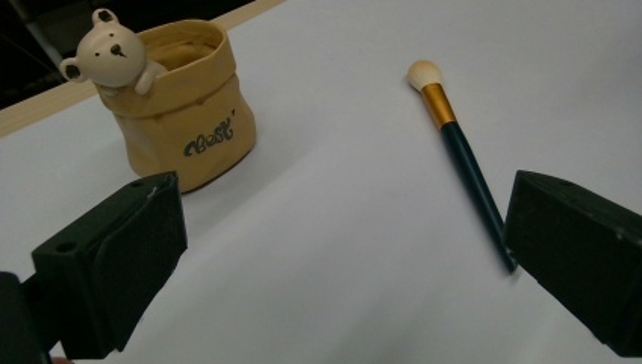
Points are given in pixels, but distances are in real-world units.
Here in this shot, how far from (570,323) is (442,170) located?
99 mm

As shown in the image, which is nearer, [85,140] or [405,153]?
[405,153]

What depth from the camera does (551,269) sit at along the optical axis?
0.07 meters

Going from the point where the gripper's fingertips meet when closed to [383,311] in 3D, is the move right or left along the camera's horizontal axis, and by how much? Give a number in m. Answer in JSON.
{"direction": "right", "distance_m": 0.019}

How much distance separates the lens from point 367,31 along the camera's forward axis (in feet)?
1.12

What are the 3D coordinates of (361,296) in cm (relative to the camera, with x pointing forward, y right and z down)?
(15.8, 1.9, 5.5)

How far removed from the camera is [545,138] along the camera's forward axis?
217 mm

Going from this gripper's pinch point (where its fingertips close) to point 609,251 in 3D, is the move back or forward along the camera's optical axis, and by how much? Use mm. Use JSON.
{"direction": "back", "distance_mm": 51}

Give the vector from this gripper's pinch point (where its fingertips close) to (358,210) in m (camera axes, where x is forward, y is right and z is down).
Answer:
(0.078, 0.012, 0.009)

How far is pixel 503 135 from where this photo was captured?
223 mm

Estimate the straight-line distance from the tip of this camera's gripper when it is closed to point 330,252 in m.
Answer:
0.07

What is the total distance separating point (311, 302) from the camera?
0.517 feet

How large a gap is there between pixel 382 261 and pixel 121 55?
15.5 cm

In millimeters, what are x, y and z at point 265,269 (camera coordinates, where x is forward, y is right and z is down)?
(171, -29, 45)

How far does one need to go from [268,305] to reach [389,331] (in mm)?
58

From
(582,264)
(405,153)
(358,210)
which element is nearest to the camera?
(582,264)

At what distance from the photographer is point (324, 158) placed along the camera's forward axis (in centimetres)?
22.2

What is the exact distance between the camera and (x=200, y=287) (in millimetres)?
167

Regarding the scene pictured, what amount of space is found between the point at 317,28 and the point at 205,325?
311mm

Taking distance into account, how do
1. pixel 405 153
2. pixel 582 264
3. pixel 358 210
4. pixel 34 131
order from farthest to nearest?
pixel 34 131, pixel 405 153, pixel 358 210, pixel 582 264

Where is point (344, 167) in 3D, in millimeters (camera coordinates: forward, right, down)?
(215, 15, -9)

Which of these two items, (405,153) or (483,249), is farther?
(405,153)

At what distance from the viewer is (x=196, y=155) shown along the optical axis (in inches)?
7.60

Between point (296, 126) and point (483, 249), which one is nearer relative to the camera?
point (483, 249)

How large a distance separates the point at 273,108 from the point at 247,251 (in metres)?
0.13

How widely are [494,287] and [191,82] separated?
0.18m

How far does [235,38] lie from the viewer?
1.158 ft
